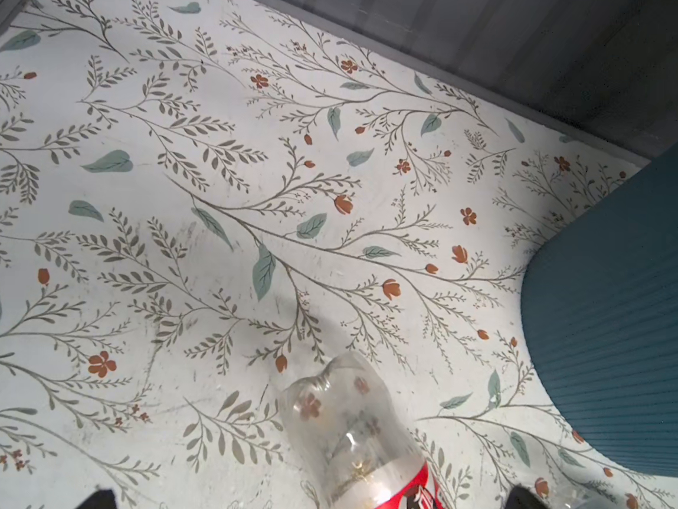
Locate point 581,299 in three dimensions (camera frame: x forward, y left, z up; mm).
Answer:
(286, -165, -30)

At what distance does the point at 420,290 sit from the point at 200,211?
175 millimetres

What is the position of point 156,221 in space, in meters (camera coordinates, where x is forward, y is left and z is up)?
(0.267, 0.127, 0.021)

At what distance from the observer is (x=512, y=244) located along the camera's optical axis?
1.200 ft

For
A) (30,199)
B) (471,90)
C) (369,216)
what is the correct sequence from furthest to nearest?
(471,90) > (369,216) > (30,199)

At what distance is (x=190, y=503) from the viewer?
206mm

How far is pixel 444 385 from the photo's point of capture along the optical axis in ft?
0.943

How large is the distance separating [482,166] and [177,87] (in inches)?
10.98

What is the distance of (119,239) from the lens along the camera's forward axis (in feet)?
0.833

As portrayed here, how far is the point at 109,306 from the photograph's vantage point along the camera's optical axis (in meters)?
0.235

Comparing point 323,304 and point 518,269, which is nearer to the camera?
point 323,304

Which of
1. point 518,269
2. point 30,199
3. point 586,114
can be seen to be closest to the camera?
point 30,199

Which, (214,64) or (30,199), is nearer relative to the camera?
(30,199)

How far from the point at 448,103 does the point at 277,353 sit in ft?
0.974

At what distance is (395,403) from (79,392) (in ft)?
0.645

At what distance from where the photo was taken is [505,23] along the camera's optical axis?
16.80 inches

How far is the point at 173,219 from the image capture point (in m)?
0.272

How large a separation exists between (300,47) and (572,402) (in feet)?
1.177

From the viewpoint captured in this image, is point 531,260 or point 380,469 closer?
point 380,469

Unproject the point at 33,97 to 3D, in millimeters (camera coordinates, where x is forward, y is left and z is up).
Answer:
(276, 219, 105)

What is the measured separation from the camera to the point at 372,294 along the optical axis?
300mm

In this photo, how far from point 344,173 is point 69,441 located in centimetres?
25.8

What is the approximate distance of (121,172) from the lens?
0.898ft
